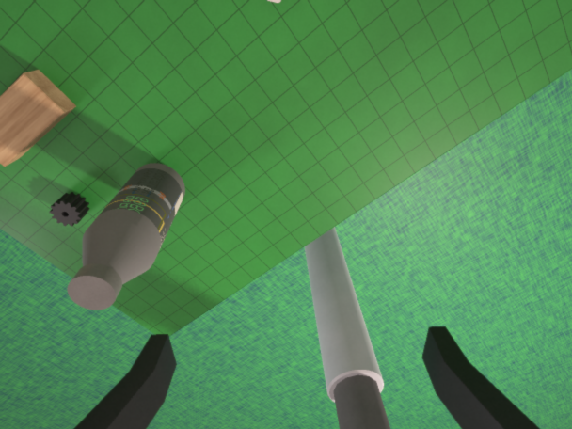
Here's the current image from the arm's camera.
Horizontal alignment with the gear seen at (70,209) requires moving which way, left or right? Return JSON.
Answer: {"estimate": "left"}
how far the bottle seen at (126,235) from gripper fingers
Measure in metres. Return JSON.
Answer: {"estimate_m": 0.187}
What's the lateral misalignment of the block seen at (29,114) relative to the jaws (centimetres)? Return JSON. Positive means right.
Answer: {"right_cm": -23.4}
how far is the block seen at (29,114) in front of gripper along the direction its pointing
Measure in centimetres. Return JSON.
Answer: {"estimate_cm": 23.3}
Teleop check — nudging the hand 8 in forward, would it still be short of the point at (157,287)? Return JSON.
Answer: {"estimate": true}
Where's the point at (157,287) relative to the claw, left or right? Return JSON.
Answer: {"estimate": "left"}
